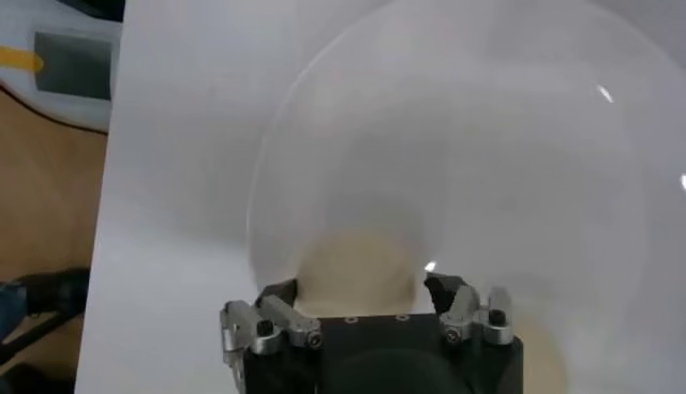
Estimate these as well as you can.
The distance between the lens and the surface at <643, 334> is 24.0 centimetres.
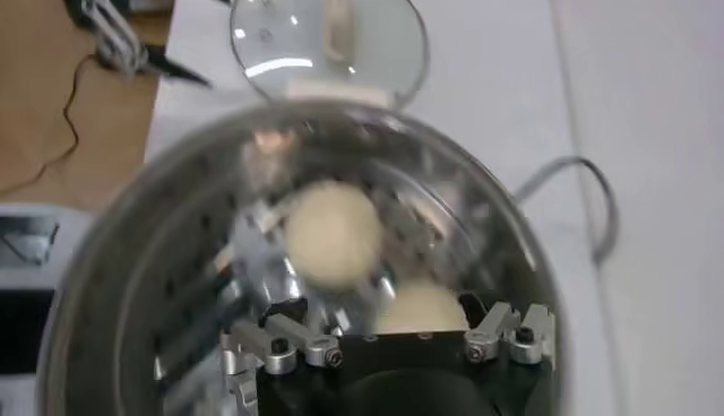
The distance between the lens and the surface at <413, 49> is 54.4 centimetres.
